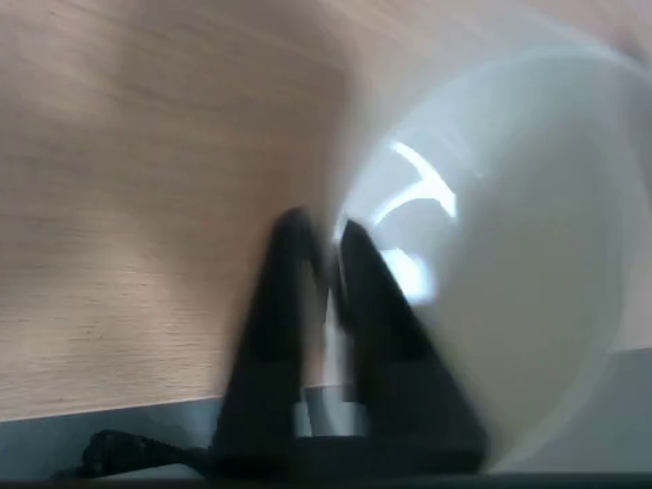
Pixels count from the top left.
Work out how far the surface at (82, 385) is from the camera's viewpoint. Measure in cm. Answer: 11.7
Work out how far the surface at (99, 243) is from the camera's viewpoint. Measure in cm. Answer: 12.7
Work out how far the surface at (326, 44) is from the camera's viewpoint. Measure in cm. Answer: 21.1
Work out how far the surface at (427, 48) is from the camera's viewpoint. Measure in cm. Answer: 26.4
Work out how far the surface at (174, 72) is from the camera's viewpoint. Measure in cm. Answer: 15.5
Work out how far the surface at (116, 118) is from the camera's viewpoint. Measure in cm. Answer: 13.8
